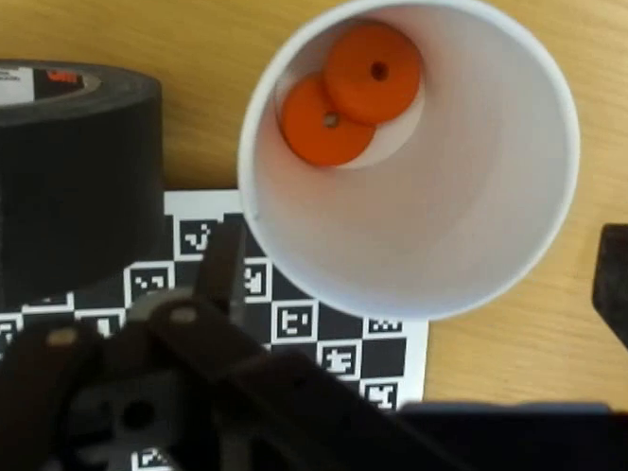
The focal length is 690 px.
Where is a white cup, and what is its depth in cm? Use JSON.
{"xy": [488, 187], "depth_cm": 21.5}
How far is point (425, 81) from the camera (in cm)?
26.5
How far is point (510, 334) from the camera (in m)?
0.32
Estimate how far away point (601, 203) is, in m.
0.30
